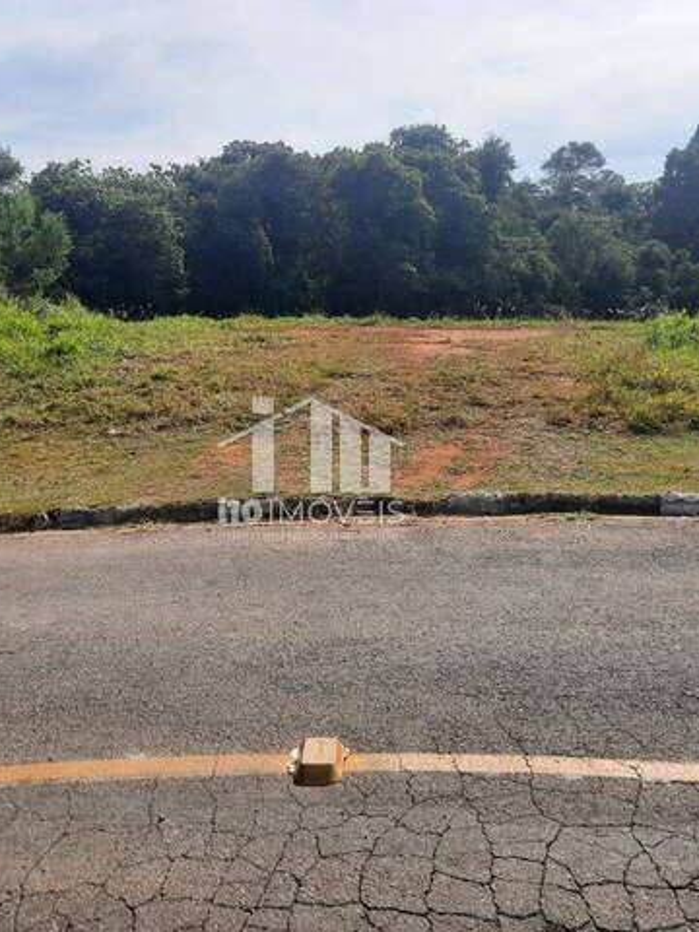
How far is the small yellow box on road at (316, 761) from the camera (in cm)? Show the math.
Edges: (293, 761), (345, 761)
Physical size ≈ 17.3 cm
Size in pixels = 345 - 293 = 52 px
Focal length ≈ 800 px
Distance = focal length * physical size / size in pixels = 800 * 17.3 / 52 = 266.2 cm
